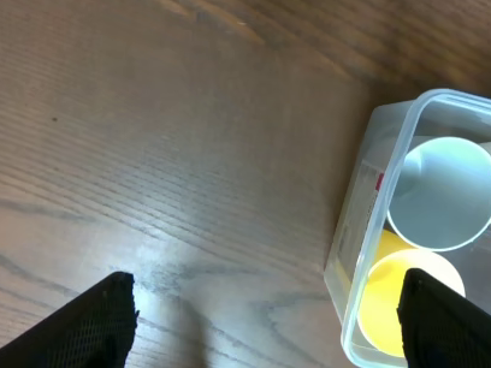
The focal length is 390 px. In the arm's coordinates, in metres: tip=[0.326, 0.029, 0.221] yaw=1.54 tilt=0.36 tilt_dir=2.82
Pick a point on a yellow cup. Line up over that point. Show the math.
Yellow cup: pixel (398, 257)
Where the gripper would land: (229, 162)
Offset right in the picture ≈ 0.119 m
Offset up in the picture ≈ -0.060 m
Picture right, in the arm's axes = (cos(yaw), sin(yaw)) = (cos(1.54), sin(1.54)) = (0.031, 1.000)
Picture up, in the arm's axes = (-sin(yaw), cos(yaw)) = (-1.000, 0.031)
Move = offset right × picture right + offset up × picture up = 0.119 × (0.031, 1.000) + (-0.060) × (-1.000, 0.031) = (0.064, 0.117) m
Target = tip + move = (0.326, 0.029) + (0.064, 0.117) = (0.390, 0.146) m
Distance to move = √(0.064² + 0.117²) = 0.133 m
Lined up before moving (within 0.02 m)? 0.133 ≥ 0.02, so no
